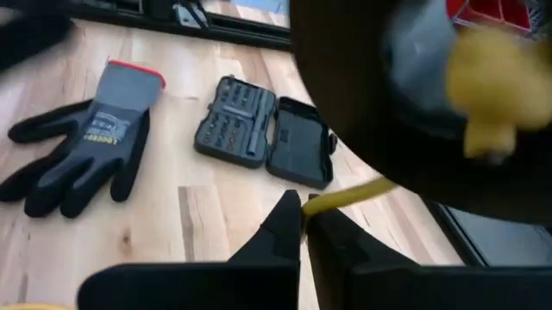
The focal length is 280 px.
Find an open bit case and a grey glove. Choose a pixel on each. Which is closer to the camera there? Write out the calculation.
Open bit case: at (263, 129), depth ≈ 38.8 cm
Grey glove: at (96, 139), depth ≈ 29.7 cm
Compare the depths: 29.7 < 38.8
Closer: grey glove
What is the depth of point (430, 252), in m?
0.373
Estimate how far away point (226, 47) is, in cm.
52.9
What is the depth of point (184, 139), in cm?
35.6
